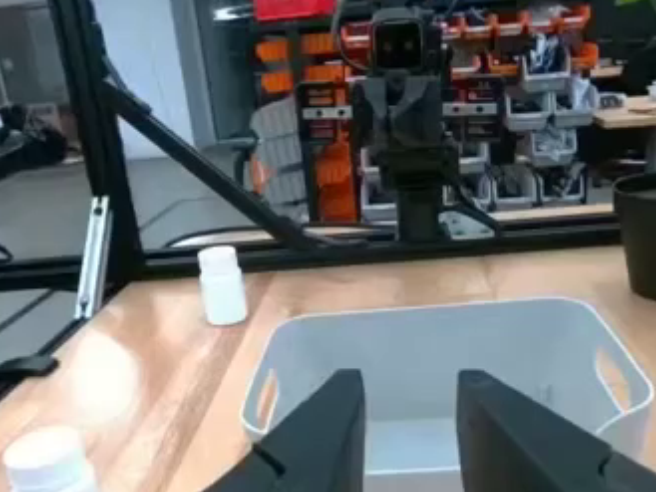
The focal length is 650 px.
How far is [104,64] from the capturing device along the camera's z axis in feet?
2.454

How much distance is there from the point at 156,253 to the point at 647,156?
7.932 ft

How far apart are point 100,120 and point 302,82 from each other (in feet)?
6.562

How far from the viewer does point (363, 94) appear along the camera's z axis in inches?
22.68

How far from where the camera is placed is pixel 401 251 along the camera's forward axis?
0.764 metres

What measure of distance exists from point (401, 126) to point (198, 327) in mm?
275

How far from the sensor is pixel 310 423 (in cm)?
8.1

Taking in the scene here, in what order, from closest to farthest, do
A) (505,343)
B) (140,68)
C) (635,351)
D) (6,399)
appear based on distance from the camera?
(505,343)
(635,351)
(6,399)
(140,68)

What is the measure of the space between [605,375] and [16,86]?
533.8cm

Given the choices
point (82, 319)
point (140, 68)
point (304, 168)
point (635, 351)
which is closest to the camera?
point (635, 351)

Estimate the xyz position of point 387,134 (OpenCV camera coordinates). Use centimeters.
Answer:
(5.3, -9.7, 57.4)

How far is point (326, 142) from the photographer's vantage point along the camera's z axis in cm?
271.9

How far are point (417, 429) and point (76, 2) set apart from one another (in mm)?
588

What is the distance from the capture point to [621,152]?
2691mm

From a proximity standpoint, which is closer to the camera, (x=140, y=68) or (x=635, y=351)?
(x=635, y=351)

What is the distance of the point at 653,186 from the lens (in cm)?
61.4

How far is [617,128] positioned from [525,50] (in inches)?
20.68

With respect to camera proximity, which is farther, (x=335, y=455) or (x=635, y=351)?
(x=635, y=351)

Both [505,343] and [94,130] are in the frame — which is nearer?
[505,343]

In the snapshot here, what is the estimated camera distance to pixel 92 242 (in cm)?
74.4

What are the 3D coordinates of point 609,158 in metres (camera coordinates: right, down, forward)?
(1.155, -0.359, 2.639)

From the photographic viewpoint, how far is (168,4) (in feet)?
16.332

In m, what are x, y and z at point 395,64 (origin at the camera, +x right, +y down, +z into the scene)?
(0.062, -0.164, 0.596)
